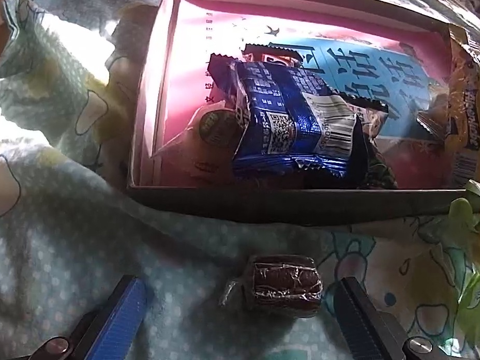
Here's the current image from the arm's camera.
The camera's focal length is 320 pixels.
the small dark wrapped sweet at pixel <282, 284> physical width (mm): 33
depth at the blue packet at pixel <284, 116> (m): 0.116
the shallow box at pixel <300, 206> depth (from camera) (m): 0.132
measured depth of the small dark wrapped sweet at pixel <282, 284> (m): 0.119
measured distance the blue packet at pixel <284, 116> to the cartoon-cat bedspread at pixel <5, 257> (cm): 13.9
